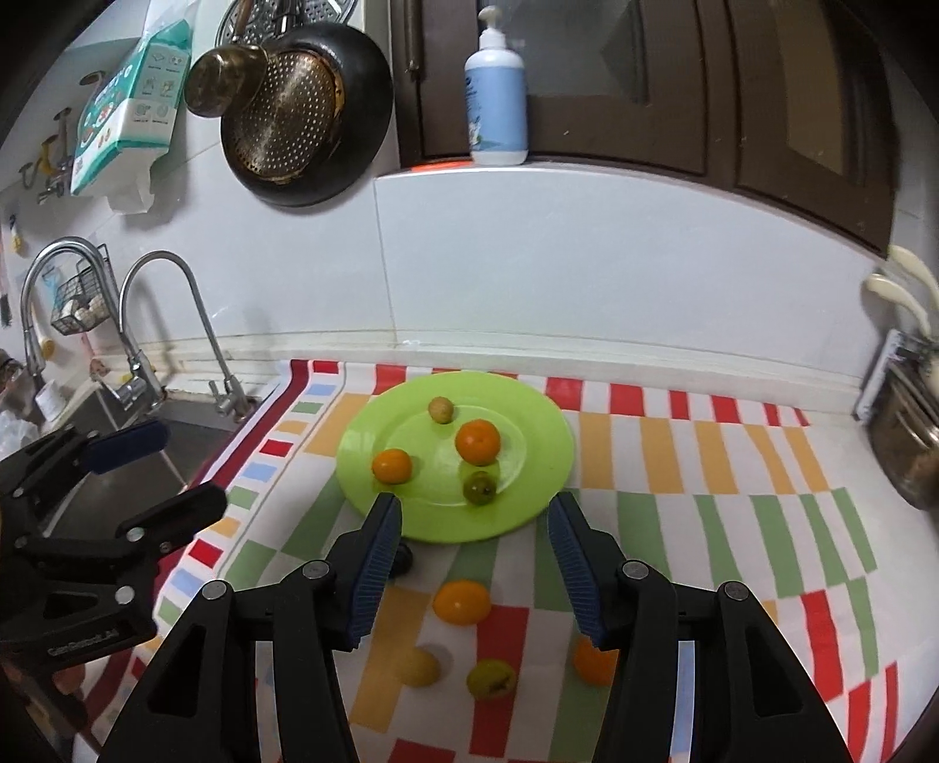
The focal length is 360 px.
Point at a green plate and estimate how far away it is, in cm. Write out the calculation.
Position in the image: (540, 464)
Edges: (335, 457), (574, 457)
Span in the image = 574 − 335 = 239 px
Physical span ≈ 21.8 cm
Depth = focal length × physical span ÷ span in the image = 360 × 21.8 ÷ 239 = 32.8 cm
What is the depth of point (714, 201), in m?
0.264
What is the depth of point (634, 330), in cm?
37.5
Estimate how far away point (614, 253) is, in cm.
32.7
